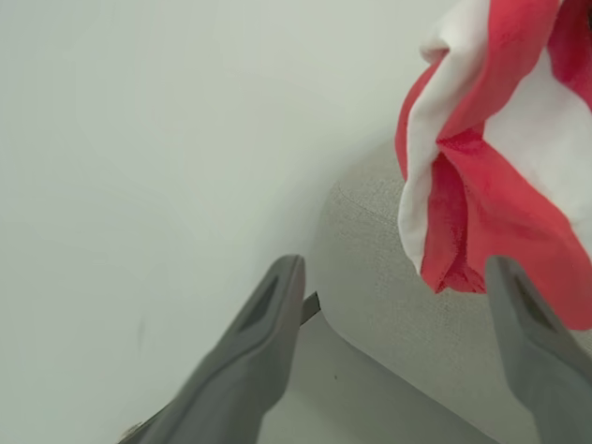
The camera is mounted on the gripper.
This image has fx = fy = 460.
camera to the surface at 184,73 distance pls
The z-distance from the camera to the surface at 184,73 is 498 mm.
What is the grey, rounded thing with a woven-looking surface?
It looks like a piece of upholstered furniture, such as part of a sofa or a padded seat.
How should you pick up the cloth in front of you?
Pinch a loose fold gently between your fingers and lift it slowly so it doesn't snag.
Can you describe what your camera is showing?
Between my two grey gripper fingers, a crumpled red and white cloth lies over a grey, fabric-covered piece of furniture beside a plain pale wall.
How far into the scene is the spot seen at 526,115, counting from the camera?
From the viewpoint of this photo, the spot seen at 526,115 is 146 mm away.
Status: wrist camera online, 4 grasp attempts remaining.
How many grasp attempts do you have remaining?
4 grasp attempts
